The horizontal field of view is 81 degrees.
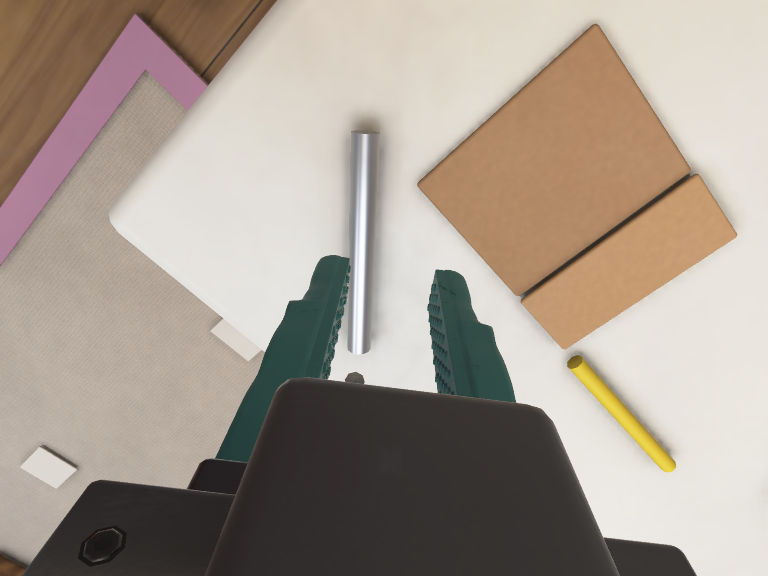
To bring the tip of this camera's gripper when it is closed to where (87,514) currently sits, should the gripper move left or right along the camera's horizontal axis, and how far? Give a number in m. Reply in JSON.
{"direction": "left", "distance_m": 0.039}

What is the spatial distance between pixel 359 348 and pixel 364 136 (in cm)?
13.4

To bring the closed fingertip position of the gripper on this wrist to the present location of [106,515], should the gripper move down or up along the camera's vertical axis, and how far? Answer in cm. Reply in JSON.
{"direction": "down", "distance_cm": 3.0}

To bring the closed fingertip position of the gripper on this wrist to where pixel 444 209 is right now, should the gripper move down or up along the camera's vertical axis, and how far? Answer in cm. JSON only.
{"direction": "up", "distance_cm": 4.5}

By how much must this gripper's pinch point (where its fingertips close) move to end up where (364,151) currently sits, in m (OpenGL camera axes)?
(-0.013, 0.072, -0.074)

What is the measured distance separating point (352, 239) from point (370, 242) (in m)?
0.011

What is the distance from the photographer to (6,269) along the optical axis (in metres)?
1.121

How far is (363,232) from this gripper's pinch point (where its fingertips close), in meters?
0.100

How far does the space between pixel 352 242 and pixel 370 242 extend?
1.1 cm

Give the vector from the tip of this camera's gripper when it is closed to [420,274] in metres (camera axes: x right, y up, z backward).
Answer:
(0.021, 0.007, -0.122)

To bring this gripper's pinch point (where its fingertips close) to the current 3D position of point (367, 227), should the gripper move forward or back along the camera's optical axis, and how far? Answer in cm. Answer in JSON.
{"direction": "forward", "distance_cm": 9.3}

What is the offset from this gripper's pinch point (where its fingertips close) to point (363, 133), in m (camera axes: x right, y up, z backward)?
(-0.013, 0.081, -0.072)

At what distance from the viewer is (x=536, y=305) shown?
28.7cm

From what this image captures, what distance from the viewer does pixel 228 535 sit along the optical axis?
0.110 feet

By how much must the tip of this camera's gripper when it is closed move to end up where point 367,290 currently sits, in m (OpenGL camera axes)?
(-0.013, -0.003, -0.112)

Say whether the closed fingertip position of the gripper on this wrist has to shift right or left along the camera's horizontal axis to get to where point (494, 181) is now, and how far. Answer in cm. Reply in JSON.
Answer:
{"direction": "right", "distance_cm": 6.1}

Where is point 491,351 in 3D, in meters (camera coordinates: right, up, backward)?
(0.028, -0.017, -0.119)

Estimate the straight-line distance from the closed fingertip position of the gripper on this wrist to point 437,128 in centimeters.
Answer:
12.3

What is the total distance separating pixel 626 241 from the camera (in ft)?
0.874

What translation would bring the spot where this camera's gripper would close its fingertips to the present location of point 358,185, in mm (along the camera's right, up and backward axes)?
(-16, 55, -83)
